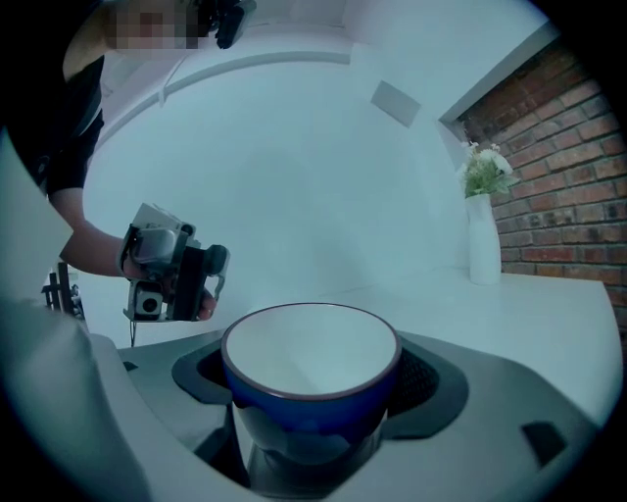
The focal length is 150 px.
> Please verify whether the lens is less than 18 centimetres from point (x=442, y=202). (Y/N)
N
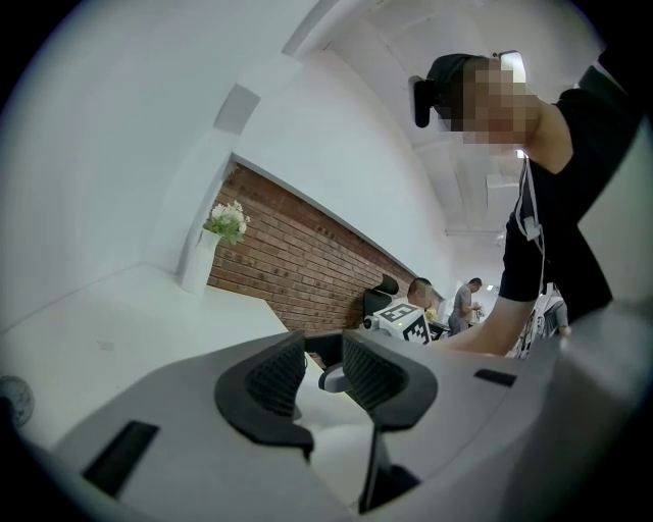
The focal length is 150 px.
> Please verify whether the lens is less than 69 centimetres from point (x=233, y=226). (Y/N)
Y
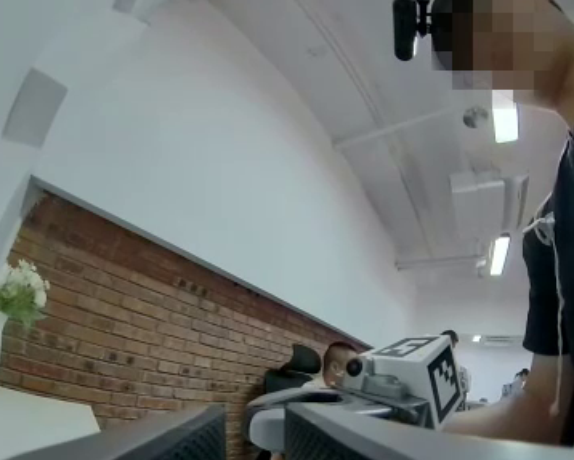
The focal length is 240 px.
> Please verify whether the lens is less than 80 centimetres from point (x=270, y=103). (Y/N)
N
